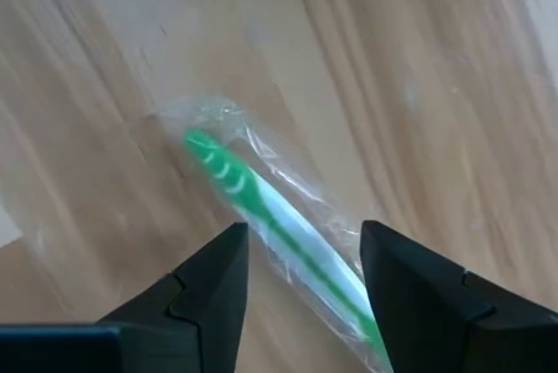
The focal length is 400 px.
How far is the toothbrush seen at x=288, y=234 laterally from where the fingertips are?

0.006 meters left

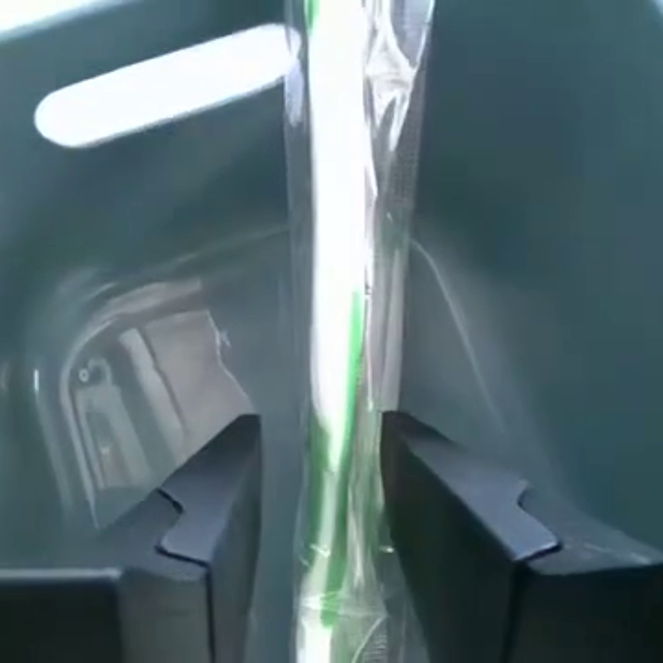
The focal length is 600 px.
How far is the grey bin seen at x=6, y=282 laterally from where the fingertips are?
1) 0.068 meters left 2) 0.068 meters right

1

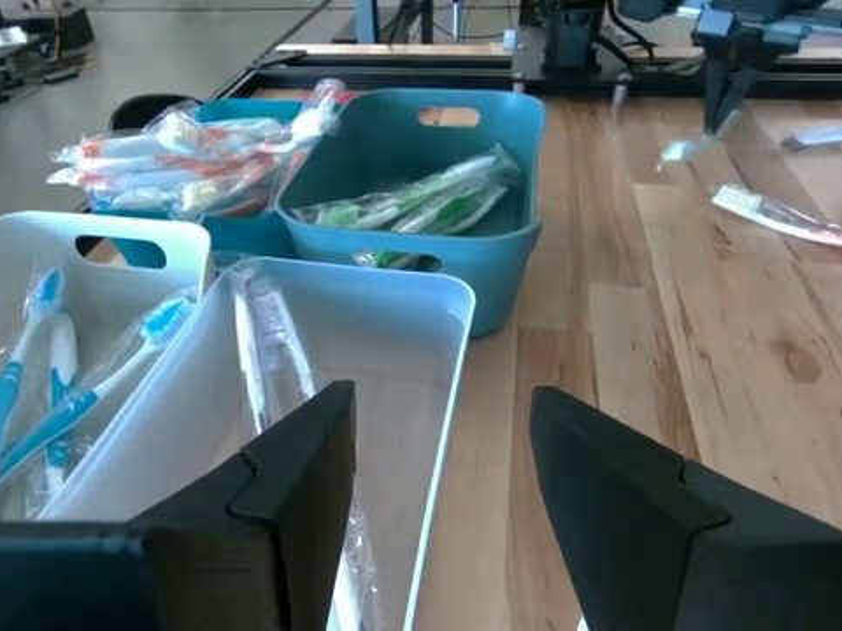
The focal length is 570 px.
How far is the toothbrush seen at x=167, y=318 laterally from where the fingertips are?
1) 0.123 meters left 2) 0.123 meters right

1

